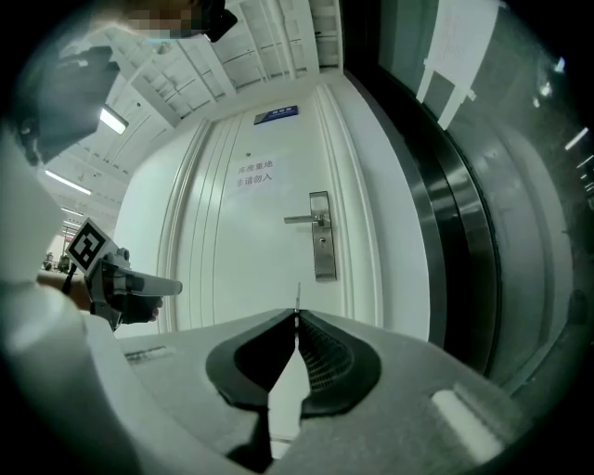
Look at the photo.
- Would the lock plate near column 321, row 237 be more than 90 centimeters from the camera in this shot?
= no
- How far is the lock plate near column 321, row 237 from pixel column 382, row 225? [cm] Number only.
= 21.5
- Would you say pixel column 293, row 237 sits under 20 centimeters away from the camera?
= no
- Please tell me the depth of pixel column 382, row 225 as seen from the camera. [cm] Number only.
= 43.3
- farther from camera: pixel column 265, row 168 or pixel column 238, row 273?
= pixel column 265, row 168
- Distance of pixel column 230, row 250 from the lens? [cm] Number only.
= 55.6
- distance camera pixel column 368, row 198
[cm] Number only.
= 43.9
